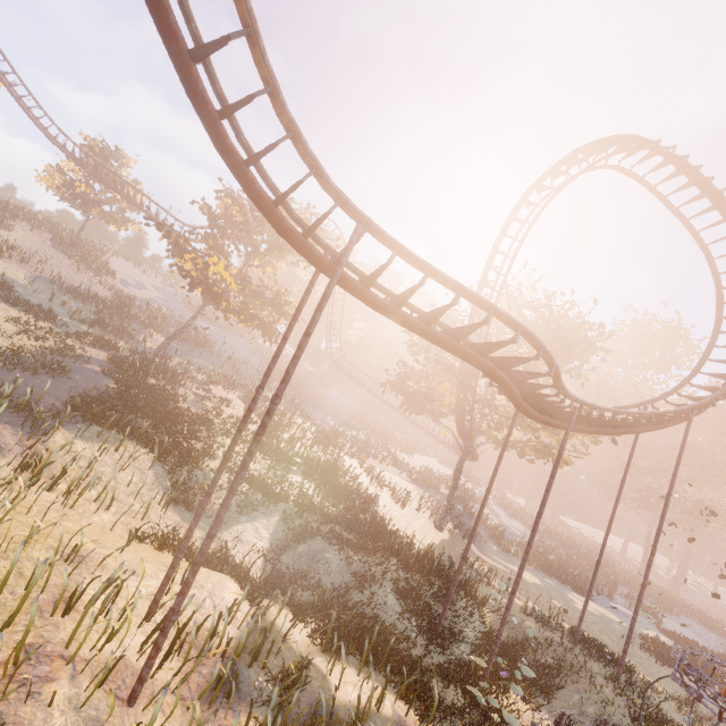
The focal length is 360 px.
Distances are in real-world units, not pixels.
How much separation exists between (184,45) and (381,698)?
13.9m

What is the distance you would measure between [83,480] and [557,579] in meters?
34.4

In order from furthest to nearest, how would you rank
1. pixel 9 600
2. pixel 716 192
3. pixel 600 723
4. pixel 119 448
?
pixel 716 192
pixel 119 448
pixel 600 723
pixel 9 600

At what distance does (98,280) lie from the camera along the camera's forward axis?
3712 centimetres

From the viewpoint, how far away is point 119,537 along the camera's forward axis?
10.9 meters

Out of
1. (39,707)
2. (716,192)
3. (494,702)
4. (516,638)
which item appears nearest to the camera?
(39,707)

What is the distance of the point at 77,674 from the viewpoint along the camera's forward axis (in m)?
5.82

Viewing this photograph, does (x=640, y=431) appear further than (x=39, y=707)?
Yes

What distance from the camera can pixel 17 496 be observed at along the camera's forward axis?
966 centimetres

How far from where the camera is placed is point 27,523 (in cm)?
896

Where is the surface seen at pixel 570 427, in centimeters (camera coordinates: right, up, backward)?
(730, -226, -1280)

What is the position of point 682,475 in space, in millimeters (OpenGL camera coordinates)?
(48245, -17053, -54844)

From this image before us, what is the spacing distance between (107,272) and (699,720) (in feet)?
182

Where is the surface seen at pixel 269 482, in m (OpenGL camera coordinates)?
(-5.08, -6.49, -19.69)

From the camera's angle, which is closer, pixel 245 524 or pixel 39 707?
pixel 39 707

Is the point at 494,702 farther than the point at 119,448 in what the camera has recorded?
No

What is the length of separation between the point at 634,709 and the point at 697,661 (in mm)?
16943

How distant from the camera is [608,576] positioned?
139 feet

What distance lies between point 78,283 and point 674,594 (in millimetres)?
82555

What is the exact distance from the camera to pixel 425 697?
9438 mm

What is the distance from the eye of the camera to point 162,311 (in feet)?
137

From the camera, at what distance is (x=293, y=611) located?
1144 centimetres

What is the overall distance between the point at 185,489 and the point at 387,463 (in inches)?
985
